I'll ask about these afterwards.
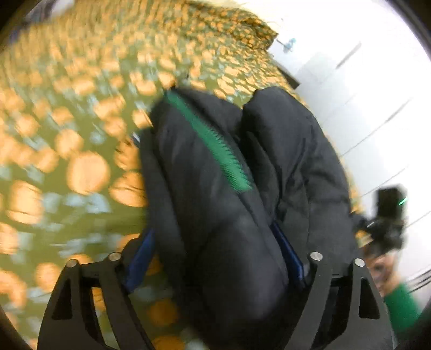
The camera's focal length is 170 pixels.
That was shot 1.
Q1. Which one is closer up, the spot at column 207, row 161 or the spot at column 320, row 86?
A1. the spot at column 207, row 161

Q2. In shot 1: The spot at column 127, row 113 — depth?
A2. 213mm

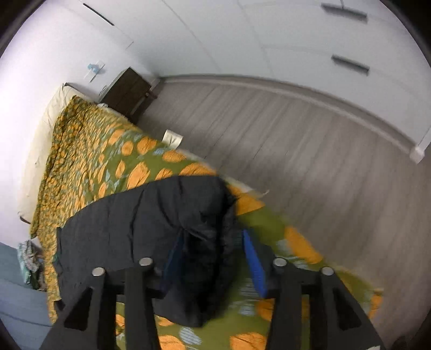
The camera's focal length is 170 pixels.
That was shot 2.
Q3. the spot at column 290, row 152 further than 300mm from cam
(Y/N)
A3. Y

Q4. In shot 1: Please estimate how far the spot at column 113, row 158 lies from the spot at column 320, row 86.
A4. 1881mm

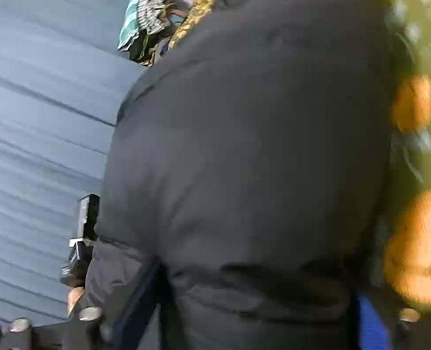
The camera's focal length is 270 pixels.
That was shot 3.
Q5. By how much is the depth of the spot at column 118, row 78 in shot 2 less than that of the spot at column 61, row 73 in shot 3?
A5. 593mm

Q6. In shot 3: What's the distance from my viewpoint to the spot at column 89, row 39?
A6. 1805mm

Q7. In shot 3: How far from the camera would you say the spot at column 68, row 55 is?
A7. 1696mm

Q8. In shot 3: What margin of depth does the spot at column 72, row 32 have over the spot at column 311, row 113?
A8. 1636mm

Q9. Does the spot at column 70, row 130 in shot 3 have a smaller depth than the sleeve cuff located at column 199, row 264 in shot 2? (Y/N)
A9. N

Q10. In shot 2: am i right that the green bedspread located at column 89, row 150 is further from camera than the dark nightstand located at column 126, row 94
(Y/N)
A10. N

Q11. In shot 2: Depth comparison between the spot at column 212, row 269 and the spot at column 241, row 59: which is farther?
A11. the spot at column 241, row 59

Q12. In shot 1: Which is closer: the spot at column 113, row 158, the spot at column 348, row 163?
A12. the spot at column 113, row 158

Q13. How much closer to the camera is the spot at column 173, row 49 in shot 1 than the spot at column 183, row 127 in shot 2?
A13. 612mm

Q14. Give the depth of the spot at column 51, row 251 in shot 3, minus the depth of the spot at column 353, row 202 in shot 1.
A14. 1030mm

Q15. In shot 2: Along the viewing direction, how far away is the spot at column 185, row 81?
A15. 1264mm

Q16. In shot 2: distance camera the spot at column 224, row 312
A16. 95mm

